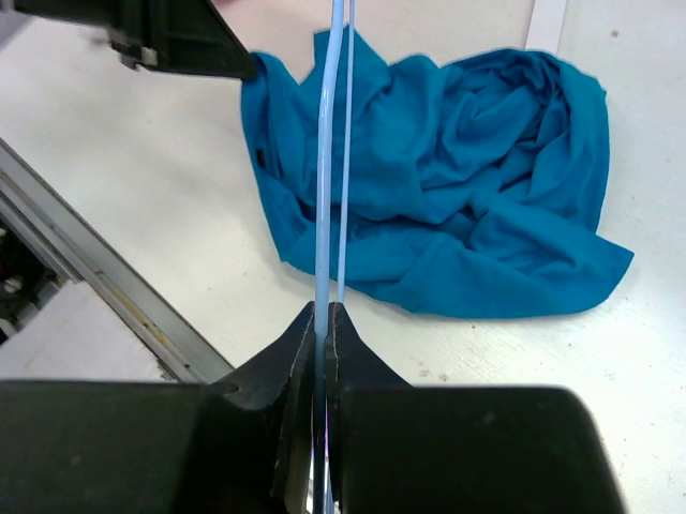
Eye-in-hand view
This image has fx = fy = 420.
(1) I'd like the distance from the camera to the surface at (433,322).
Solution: Looks like 34.9 centimeters.
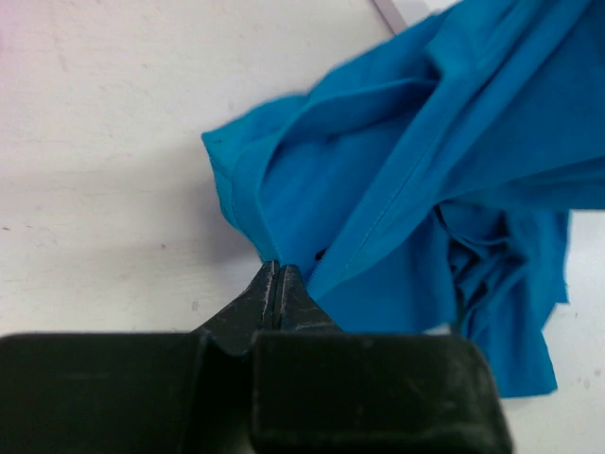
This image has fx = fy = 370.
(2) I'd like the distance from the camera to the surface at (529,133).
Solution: Looks like 17.5 centimeters.
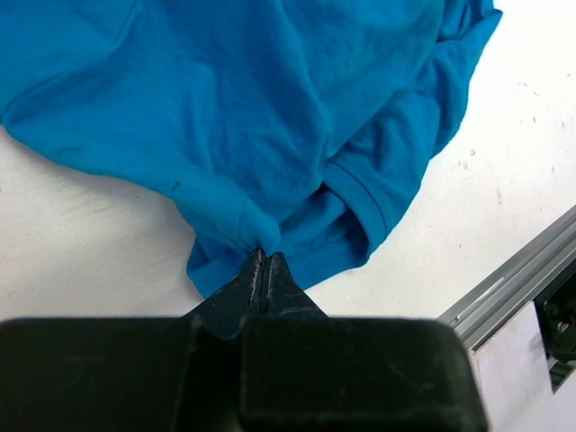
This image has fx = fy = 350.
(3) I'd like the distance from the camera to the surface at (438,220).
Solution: Looks like 28.3 centimeters.
